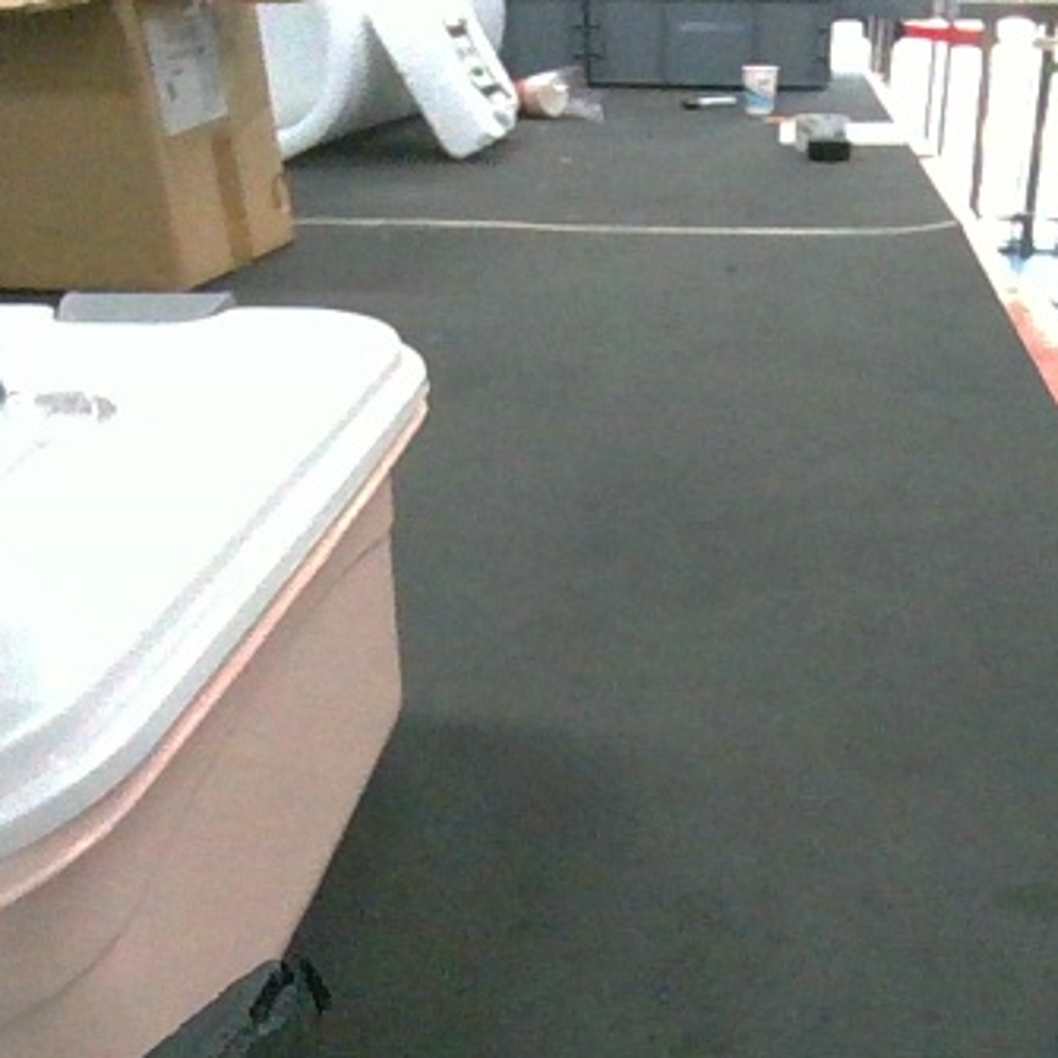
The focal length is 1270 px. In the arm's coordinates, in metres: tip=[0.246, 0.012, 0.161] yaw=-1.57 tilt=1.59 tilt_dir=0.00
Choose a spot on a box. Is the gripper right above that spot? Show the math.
Box: pixel (20, 873)
Spot straight below the gripper: below the image
Offset right in the image: about -0.135 m
Offset up in the image: about 0.107 m
Image right, in the arm's axes = (cos(yaw), sin(yaw)) = (cos(-1.57), sin(-1.57)) = (0.001, -1.000)
Image up, in the arm's axes = (-sin(yaw), cos(yaw)) = (1.000, 0.001)
Move = offset right * image right + offset up * image up = -0.135 * (0.001, -1.000) + 0.107 * (1.000, 0.001) = (0.107, 0.135) m
Target = tip + move = (0.246, 0.012) + (0.107, 0.135) = (0.353, 0.147) m
Distance to move = sqrt(0.107^2 + 0.135^2) = 0.172 m
Lined up (within 0.02 m)? 0.172 >= 0.02, so no
